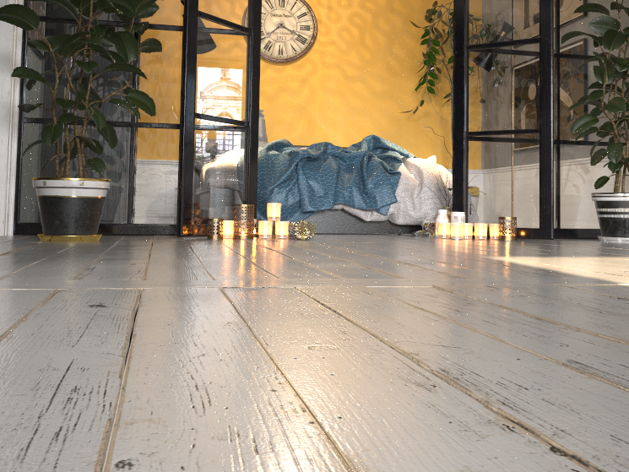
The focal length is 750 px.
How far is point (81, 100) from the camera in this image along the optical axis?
3.64 metres

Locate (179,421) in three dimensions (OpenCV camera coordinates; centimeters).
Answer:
(-10, 14, 60)

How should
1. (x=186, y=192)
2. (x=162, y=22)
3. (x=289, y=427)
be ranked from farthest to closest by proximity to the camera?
(x=162, y=22), (x=186, y=192), (x=289, y=427)

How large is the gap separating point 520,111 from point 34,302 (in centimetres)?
369

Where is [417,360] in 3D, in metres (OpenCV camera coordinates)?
(0.12, 0.14, 0.85)

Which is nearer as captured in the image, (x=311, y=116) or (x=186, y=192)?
(x=186, y=192)

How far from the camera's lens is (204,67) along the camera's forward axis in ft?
13.2

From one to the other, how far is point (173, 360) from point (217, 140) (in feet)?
11.1

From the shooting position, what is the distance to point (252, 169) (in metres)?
4.41

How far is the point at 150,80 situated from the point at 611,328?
11.9 ft

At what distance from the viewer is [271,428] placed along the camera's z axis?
587mm

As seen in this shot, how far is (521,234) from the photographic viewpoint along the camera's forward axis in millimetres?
4478

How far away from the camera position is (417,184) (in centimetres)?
513

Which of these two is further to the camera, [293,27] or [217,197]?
[293,27]

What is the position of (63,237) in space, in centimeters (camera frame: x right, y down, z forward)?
(-116, 0, 351)

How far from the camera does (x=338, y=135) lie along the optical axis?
7266mm

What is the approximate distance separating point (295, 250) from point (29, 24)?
1.64 meters

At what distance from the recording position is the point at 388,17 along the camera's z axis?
7.32 m

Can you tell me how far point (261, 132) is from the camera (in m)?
6.20

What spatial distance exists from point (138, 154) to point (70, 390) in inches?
147

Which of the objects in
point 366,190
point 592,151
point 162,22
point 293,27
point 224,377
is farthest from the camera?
point 293,27

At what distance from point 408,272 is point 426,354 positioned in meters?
1.18
